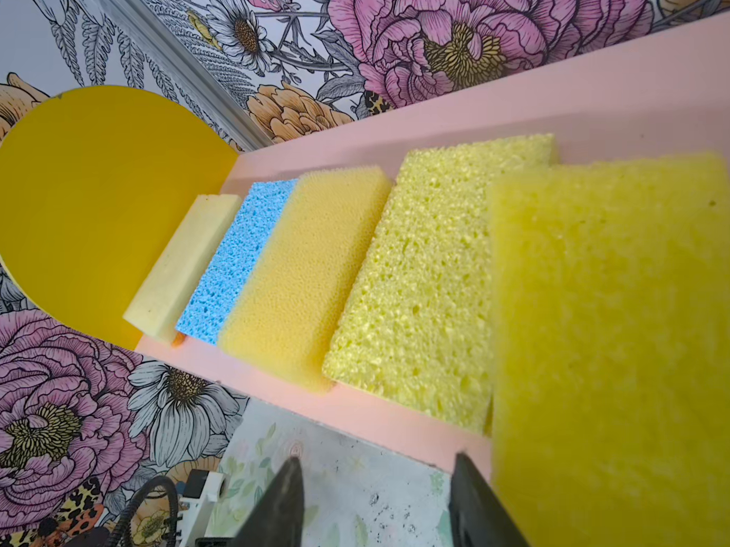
Q: State the distance between the gripper fingertips and the yellow sponge at (x=647, y=347). Answer in mm. A rough figure will do.
A: 77
